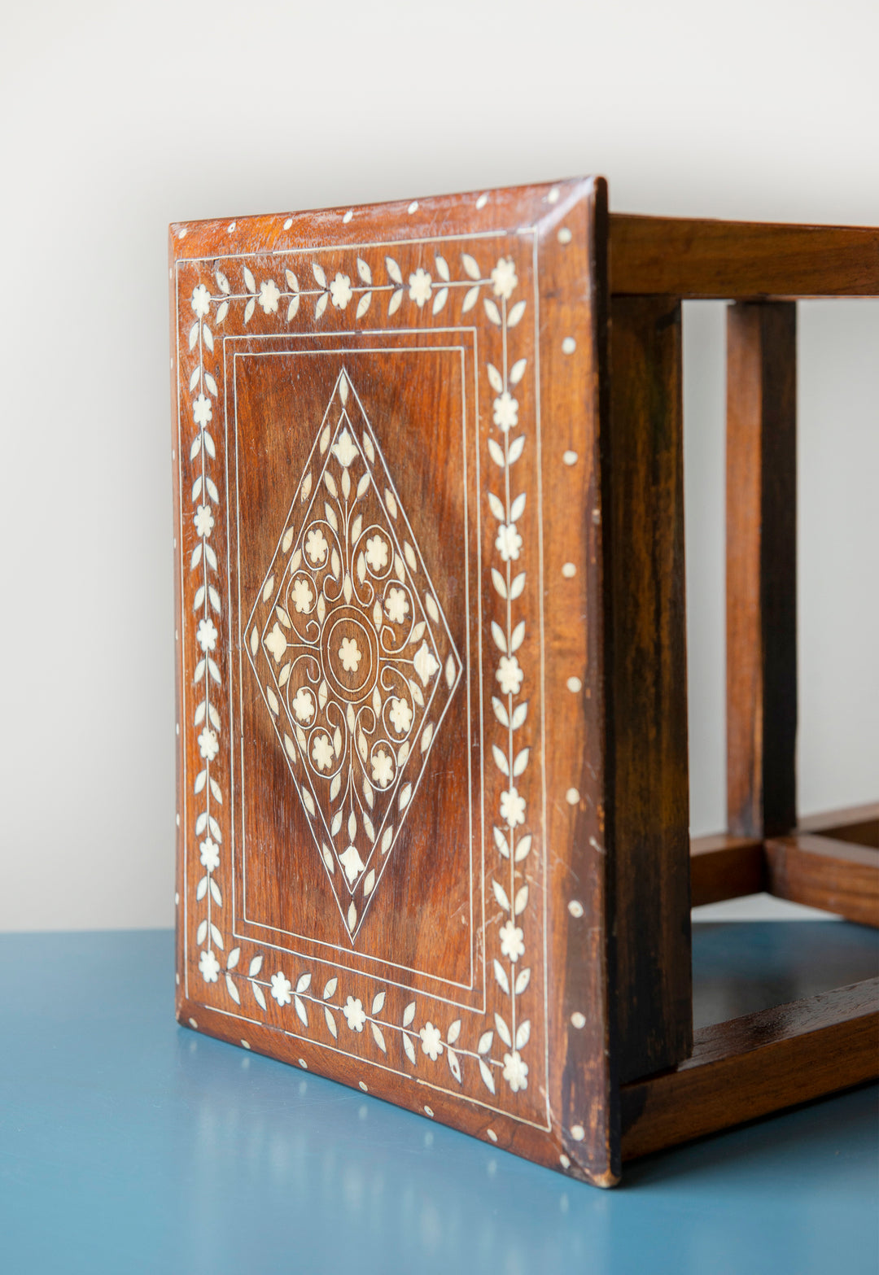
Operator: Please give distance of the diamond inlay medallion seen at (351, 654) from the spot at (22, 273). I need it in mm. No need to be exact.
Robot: 413 mm
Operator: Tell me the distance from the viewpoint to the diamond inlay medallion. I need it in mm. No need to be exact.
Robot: 1059 mm
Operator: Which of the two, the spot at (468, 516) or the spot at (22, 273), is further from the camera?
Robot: the spot at (22, 273)
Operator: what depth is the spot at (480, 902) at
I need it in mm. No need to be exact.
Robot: 1005 mm
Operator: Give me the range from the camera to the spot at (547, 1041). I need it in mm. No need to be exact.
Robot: 980 mm
